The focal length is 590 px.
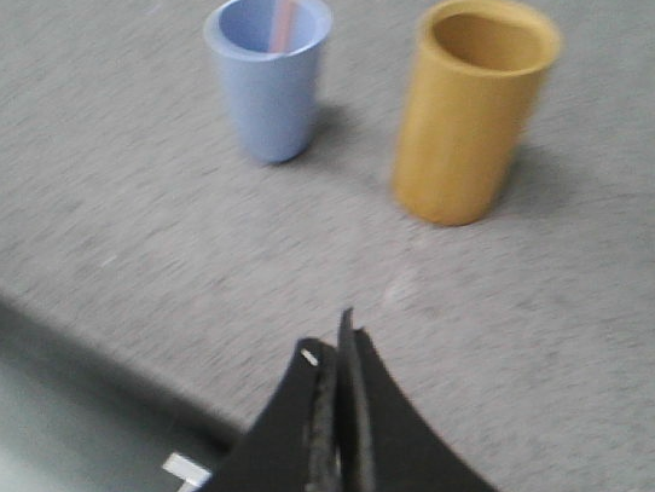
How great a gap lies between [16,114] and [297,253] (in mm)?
277

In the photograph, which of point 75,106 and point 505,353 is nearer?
point 505,353

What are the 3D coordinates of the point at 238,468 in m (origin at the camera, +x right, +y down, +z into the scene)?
(-0.011, 0.026, 0.073)

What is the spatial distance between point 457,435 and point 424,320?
0.238 ft

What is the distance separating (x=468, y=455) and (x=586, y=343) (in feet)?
0.353

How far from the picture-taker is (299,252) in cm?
41.1

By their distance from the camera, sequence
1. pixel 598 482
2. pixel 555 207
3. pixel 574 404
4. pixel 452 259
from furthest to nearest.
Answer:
pixel 555 207
pixel 452 259
pixel 574 404
pixel 598 482

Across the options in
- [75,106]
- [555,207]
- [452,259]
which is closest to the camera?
[452,259]

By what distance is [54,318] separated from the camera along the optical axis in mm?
376

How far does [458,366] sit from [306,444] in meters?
0.298

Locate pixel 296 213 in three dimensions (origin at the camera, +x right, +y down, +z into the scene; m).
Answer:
(-0.022, -0.024, 0.432)

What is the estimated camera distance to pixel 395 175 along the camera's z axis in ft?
1.395

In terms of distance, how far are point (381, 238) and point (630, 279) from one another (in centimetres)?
16.7

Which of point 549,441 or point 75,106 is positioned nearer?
point 549,441

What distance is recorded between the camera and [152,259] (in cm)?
40.5

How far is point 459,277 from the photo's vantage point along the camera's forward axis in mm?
401

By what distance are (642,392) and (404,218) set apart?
182 mm

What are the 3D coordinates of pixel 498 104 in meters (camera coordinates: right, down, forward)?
(0.097, -0.081, 0.337)

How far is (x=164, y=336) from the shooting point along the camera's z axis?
370 millimetres

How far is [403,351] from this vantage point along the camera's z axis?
36.6cm

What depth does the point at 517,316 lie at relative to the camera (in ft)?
1.259

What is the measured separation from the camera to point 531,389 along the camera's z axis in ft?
1.159

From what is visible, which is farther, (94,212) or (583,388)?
(94,212)
